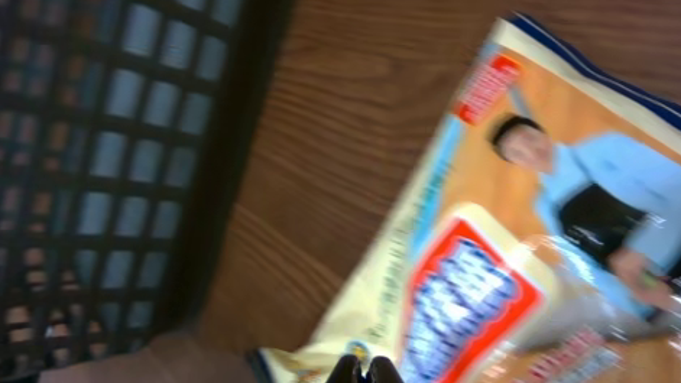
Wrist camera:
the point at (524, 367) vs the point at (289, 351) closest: the point at (524, 367)
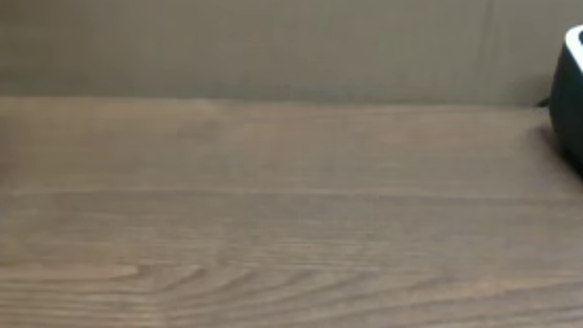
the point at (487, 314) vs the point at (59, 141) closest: the point at (487, 314)
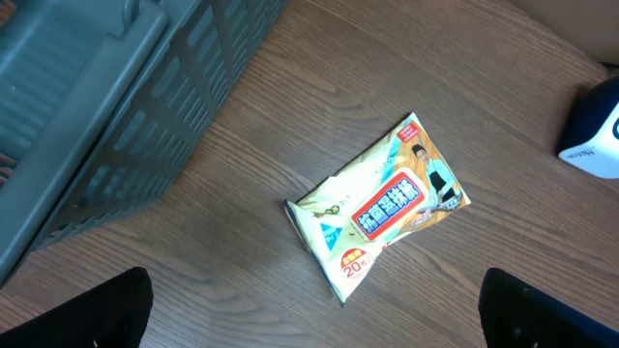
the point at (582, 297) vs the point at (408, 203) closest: the point at (408, 203)
